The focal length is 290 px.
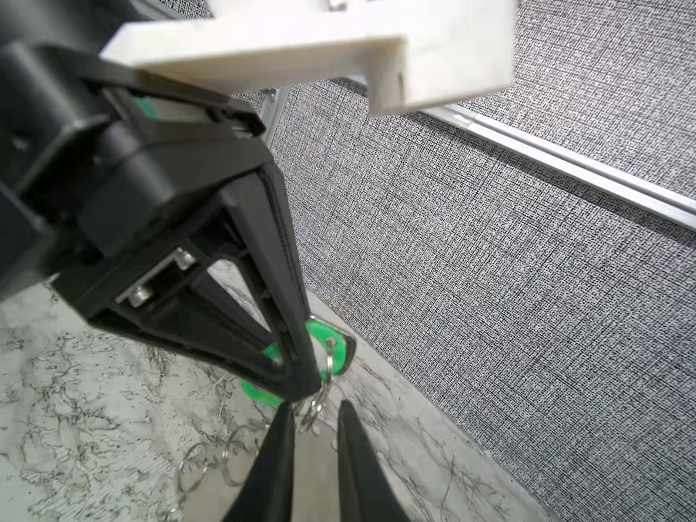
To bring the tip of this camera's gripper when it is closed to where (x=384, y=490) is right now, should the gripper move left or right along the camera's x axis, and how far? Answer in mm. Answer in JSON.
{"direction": "right", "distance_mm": 19}

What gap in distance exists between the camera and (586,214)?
521 mm

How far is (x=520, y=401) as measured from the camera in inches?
23.31

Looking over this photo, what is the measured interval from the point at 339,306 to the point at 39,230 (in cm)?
72.0

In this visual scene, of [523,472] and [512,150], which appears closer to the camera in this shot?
[512,150]

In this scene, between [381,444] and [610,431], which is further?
[610,431]

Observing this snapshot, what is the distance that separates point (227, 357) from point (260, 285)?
33 millimetres

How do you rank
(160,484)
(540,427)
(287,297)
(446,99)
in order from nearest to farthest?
(446,99), (287,297), (160,484), (540,427)

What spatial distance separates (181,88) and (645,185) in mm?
609

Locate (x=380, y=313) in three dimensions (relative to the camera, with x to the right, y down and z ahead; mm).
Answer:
(72, 115, 708)

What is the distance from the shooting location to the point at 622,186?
47.2 centimetres

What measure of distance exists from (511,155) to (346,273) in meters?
0.412

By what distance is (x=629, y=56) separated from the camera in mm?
473

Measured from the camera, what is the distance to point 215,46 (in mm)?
58

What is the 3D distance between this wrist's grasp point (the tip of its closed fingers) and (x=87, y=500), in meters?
0.313

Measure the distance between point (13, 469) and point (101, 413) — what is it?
73mm

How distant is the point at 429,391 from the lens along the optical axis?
66.2cm

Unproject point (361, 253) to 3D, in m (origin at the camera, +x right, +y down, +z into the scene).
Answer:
(0.027, -0.018, 0.722)

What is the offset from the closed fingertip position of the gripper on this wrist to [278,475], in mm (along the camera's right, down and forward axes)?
(-4, -3, -31)

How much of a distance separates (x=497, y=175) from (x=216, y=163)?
0.604 metres

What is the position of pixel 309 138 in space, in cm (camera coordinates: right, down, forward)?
(-10.7, -30.5, 75.9)

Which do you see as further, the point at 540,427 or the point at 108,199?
the point at 540,427

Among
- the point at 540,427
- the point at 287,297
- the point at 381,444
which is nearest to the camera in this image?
the point at 287,297

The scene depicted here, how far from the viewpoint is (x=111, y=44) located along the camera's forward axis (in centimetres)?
5.5

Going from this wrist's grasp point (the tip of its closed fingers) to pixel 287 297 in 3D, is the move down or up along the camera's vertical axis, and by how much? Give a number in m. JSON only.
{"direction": "up", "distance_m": 0.036}

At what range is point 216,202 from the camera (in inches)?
2.74

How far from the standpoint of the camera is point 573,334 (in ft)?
1.798
